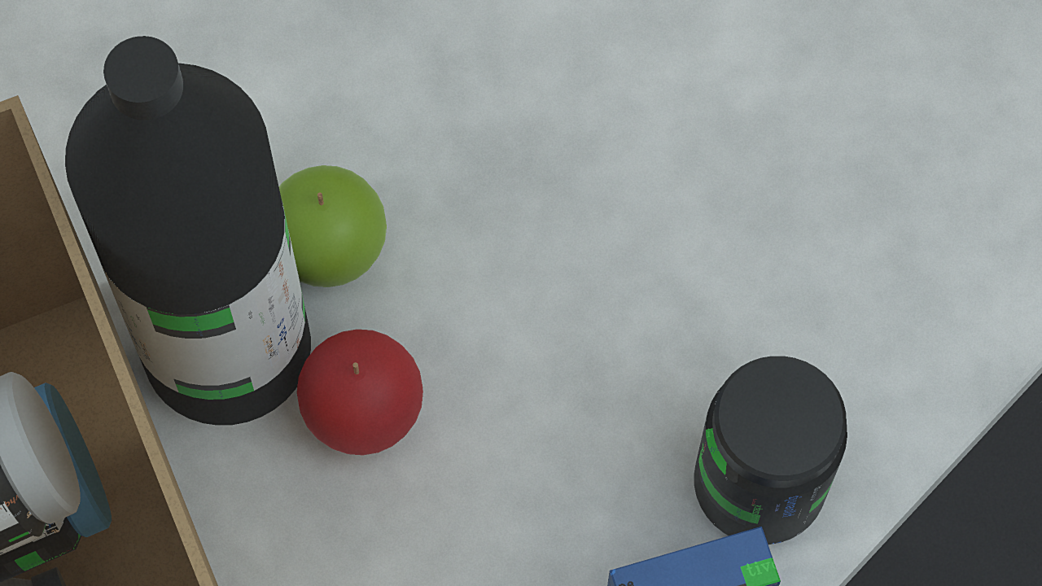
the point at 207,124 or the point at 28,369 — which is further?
the point at 28,369

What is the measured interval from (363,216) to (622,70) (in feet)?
0.600

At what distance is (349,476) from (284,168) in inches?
7.01

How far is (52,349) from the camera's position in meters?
1.241

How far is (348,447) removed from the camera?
1188 mm

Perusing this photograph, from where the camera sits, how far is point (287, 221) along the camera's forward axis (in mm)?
1213

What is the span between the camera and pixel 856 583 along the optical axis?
6.572ft

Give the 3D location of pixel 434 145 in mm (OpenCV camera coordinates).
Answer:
(-47, -80, 1289)

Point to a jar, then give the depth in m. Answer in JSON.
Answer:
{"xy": [770, 448], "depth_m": 1.114}

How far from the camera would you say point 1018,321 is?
125.1 centimetres

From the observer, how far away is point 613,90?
1302mm

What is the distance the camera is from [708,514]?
3.933 ft

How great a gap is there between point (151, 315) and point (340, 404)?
0.122 m

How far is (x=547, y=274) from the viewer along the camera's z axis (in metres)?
1.261

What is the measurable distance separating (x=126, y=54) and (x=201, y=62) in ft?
1.148

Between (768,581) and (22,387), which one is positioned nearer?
(22,387)

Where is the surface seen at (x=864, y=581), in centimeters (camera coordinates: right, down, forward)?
(28.8, 24.2, 200.4)

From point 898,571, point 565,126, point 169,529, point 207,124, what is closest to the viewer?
point 207,124
